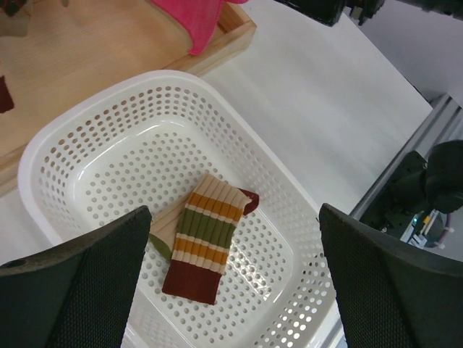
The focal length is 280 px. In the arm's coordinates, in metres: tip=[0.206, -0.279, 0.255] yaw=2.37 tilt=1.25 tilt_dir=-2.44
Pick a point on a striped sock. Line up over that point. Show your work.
Striped sock: pixel (206, 246)
Spot straight below the gripper: (184, 250)
Offset right in the image ≈ 0.028 m
Offset up in the image ≈ 0.005 m
Image right, in the arm's axes = (cos(yaw), sin(yaw)) = (cos(2.37), sin(2.37)) = (-0.717, 0.697)
Image up, in the arm's axes = (-sin(yaw), cos(yaw)) = (-0.697, -0.717)
Move = offset right × image right + offset up × image up = 0.028 × (-0.717, 0.697) + 0.005 × (-0.697, -0.717) = (-0.024, 0.016) m
Goal = tip + move = (0.206, -0.279) + (-0.024, 0.016) = (0.182, -0.263) m
Length of the move = √((-0.024)² + 0.016²) = 0.029 m
Lined up before moving (within 0.02 m)? 0.029 ≥ 0.02, so no
